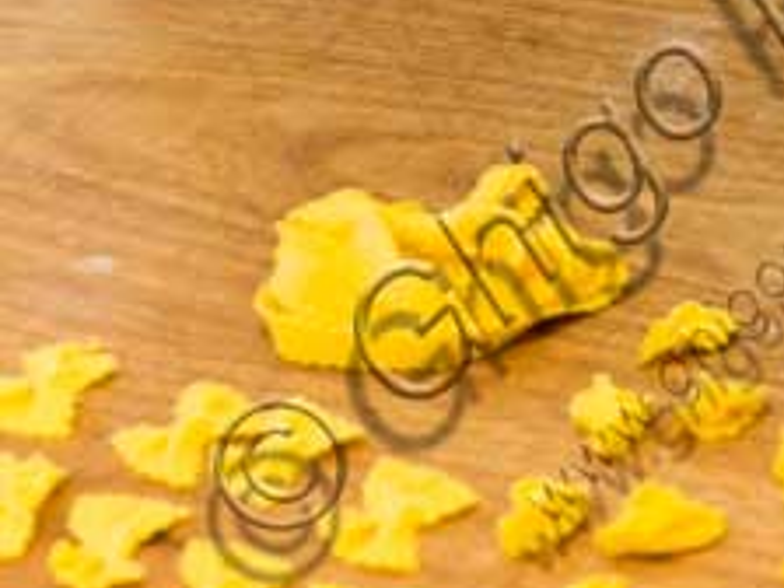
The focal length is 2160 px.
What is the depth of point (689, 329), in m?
0.769
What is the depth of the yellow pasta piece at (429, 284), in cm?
77.9
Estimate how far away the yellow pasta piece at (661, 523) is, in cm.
68.5
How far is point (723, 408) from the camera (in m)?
0.736
